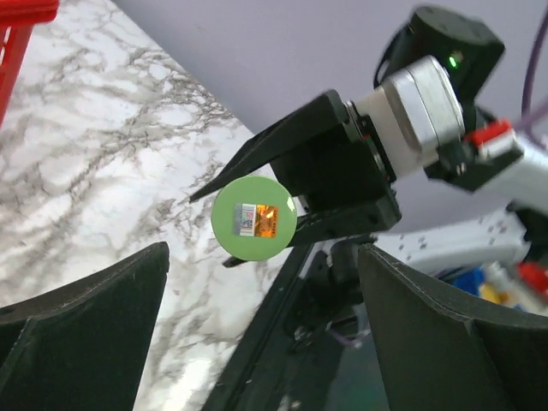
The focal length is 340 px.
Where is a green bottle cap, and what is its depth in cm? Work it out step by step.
Pixel: (253, 213)
Edges: (211, 217), (296, 217)
Span in the image = 296 - 211 = 85 px
True span ≈ 4.9 cm
Distance from the camera = focal length · true span / span in the image = 340 · 4.9 / 85 = 19.6 cm
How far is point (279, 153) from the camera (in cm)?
22.9
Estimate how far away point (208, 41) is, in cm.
72.4
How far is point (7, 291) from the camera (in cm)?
33.8
